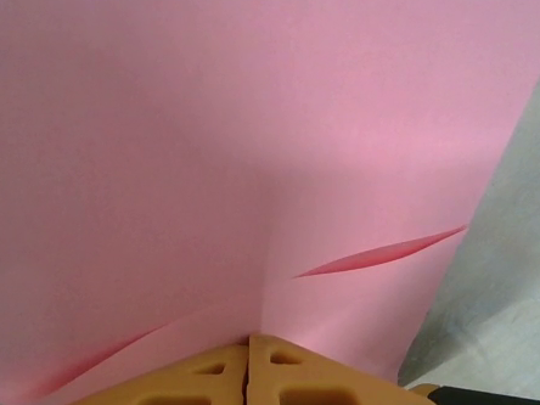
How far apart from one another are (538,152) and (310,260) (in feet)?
0.228

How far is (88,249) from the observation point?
0.203 ft

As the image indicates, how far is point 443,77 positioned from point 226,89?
1.80 inches

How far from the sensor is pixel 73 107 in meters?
0.051

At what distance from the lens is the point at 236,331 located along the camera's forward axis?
9.0 centimetres

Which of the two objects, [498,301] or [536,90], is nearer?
[536,90]

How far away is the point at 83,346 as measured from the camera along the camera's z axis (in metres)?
0.069

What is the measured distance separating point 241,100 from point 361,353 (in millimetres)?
86

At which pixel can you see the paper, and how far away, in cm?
[217,101], 6.2 cm

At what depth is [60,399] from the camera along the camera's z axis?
0.231 ft

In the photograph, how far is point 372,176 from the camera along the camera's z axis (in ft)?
0.299

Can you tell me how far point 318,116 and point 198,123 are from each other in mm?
21

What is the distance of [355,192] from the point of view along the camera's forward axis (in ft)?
0.297

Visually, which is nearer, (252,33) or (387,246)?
(252,33)

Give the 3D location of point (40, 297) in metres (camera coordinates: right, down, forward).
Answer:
(-0.030, 0.012, 0.061)

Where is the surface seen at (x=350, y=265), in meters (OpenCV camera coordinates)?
(0.017, 0.013, 0.102)

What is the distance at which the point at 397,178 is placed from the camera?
0.096 metres
